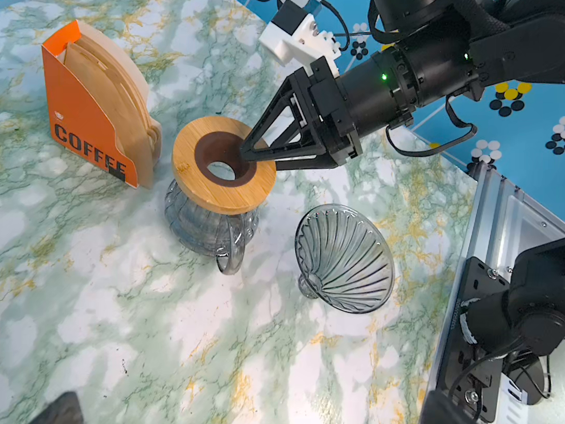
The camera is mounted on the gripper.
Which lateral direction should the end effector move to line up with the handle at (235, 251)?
left
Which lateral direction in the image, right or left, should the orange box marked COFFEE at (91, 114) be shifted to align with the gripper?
right
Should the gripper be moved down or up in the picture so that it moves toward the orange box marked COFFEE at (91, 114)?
up
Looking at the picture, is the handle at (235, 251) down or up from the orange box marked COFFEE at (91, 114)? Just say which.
down
